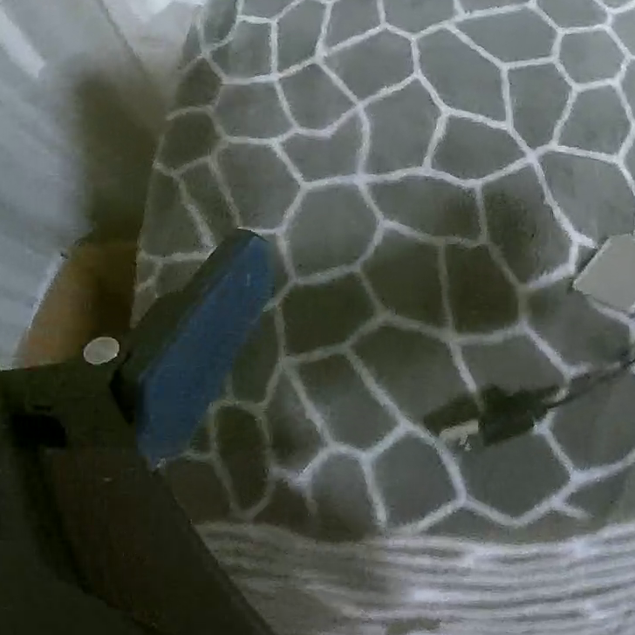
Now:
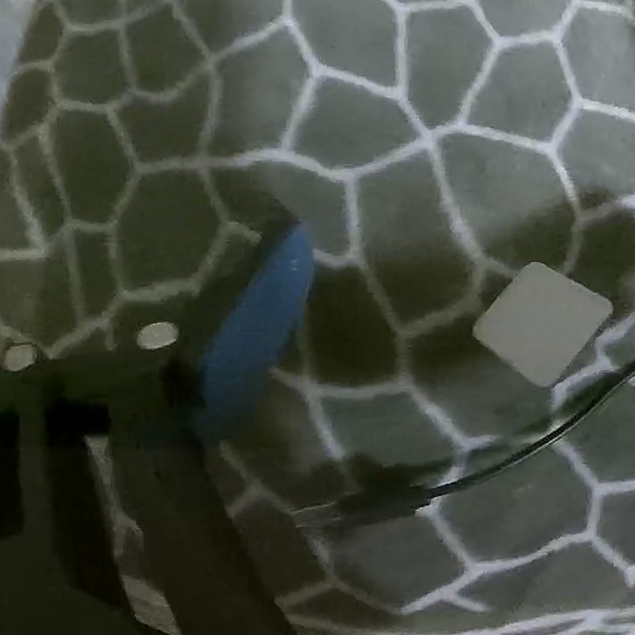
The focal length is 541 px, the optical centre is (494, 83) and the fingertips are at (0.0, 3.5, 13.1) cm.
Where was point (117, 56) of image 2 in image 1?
[276, 102]
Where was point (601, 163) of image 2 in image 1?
out of view
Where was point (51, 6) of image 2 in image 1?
[205, 63]
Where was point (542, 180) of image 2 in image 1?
[614, 181]
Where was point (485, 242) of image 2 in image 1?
[577, 224]
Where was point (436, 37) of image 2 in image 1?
[531, 85]
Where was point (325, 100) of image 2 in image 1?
[454, 132]
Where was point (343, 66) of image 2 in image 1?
[464, 108]
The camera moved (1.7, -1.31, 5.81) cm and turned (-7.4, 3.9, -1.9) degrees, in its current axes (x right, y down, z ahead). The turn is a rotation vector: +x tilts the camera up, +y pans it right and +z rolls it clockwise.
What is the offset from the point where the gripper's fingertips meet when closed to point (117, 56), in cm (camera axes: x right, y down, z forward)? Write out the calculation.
Same point in image 1: (276, 102)
Lens distortion: too large to triangulate
Depth ≈ 13.9 cm
Right of the camera ≈ -11.8 cm
Down from the camera ≈ -0.9 cm
Offset = (right, down, depth) - fingertips = (-11.8, -0.9, 13.9) - (0.0, 3.5, 13.1) = (-11.8, -4.4, 0.8) cm
Between the fingers? no
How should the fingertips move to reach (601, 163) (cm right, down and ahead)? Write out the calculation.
Same point in image 1: out of view, so can't triangulate
Depth ≈ 14.1 cm
Right of the camera = (x - centre x) · depth / focal length = (601 - 494) · 14.1 / 541 = 2.8 cm
Down from the camera = (y - centre y) · depth / focal length = (163 - 83) · 14.1 / 541 = 2.1 cm
Offset = (right, down, depth) - fingertips = (2.8, 2.1, 14.1) - (0.0, 3.5, 13.1) = (2.8, -1.4, 1.0) cm
Between the fingers? maybe
